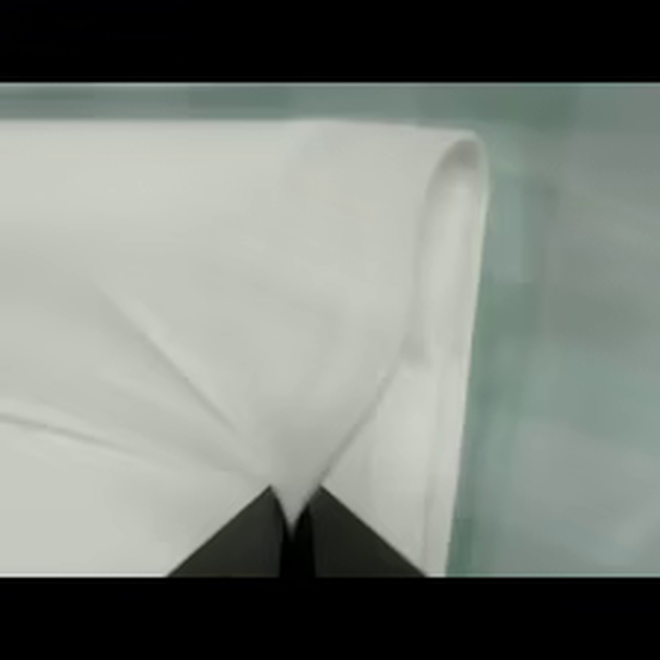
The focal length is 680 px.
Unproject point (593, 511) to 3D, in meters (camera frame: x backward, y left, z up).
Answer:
(-0.201, -0.091, -0.043)

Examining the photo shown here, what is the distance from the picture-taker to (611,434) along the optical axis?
189 millimetres

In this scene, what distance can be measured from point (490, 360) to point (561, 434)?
0.029m

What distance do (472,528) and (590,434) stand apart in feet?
0.177

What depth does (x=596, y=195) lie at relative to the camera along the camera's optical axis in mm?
169

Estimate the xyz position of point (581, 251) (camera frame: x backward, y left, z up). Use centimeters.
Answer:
(-17.6, -7.7, 3.0)

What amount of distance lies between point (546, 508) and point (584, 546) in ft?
0.052

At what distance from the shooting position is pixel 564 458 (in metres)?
0.199

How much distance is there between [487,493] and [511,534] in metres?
0.016

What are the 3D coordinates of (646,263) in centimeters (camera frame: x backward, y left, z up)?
(-16.9, -9.0, 2.6)

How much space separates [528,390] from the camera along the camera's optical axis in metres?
0.198

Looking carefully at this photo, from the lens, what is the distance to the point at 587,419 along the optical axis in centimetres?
19.1

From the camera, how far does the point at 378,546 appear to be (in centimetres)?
14.5

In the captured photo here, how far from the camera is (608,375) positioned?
184 millimetres

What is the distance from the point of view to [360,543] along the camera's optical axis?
147mm

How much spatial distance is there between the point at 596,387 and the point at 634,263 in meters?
0.036

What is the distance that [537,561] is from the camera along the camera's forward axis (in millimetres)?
217
